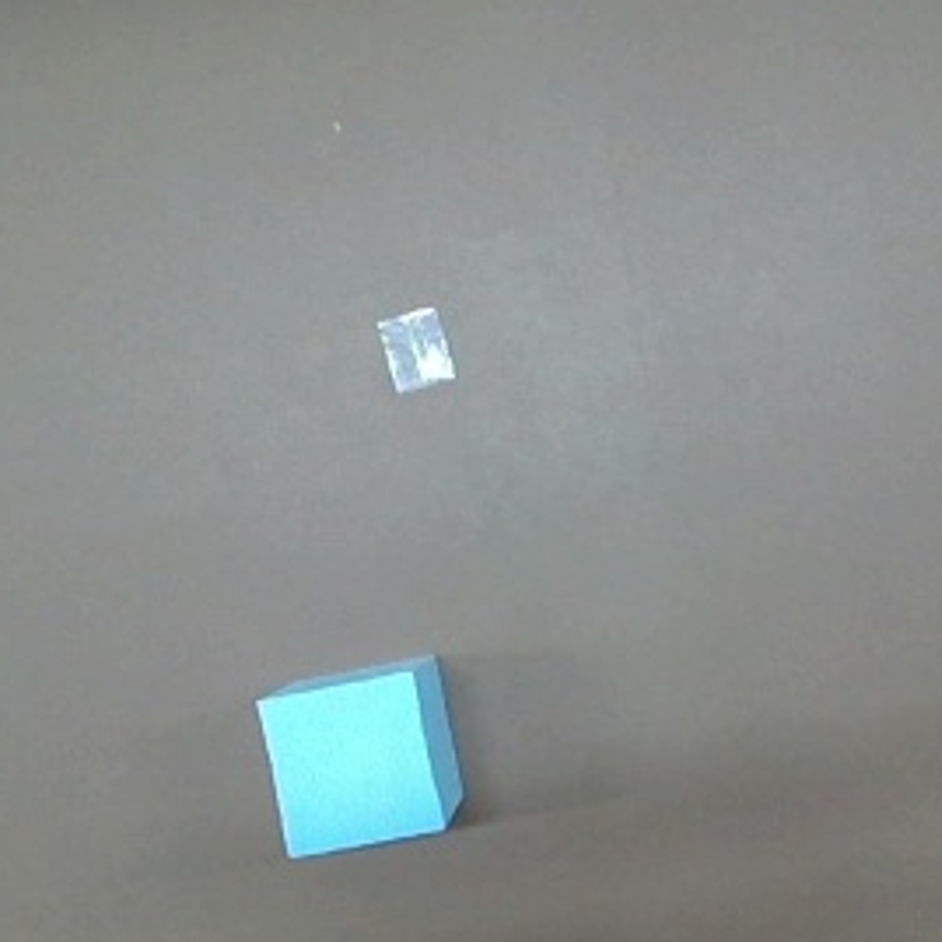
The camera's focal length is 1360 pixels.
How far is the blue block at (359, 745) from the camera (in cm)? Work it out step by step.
Physical size: about 6.4 cm
Opposite edges: (345, 672), (379, 840)
Size in the image = sqrt((379 - 345)^2 + (840 - 672)^2) = 171 px
Distance = focal length * physical size / size in the image = 1360 * 6.4 / 171 = 50.9 cm
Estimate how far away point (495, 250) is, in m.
0.534
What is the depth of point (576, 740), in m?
0.553
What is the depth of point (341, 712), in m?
0.503
